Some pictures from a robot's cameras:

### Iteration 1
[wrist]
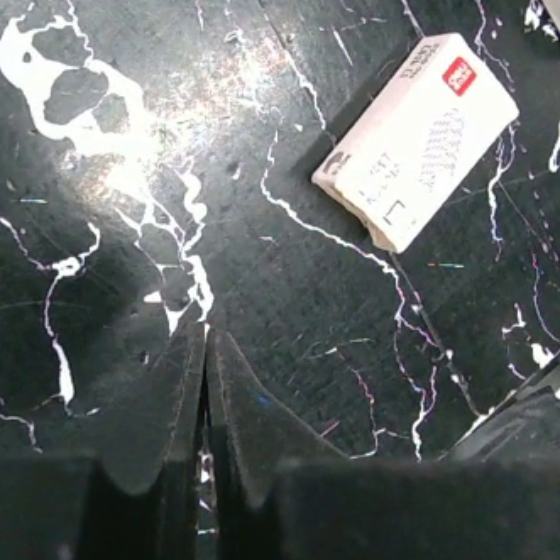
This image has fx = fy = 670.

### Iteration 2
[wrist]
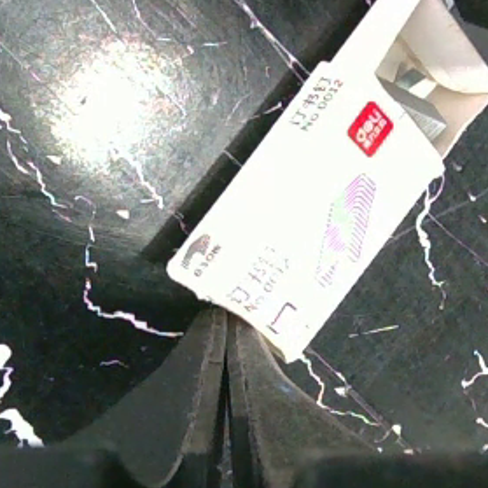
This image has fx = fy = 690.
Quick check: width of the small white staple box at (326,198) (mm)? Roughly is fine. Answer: The estimated width of the small white staple box at (326,198) is 32 millimetres.
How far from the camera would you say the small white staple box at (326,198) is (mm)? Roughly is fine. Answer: Judging by eye, the small white staple box at (326,198) is 130 millimetres from the camera.
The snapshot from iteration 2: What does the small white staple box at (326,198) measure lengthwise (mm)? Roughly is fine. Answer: Physically, the small white staple box at (326,198) is about 71 millimetres in length.
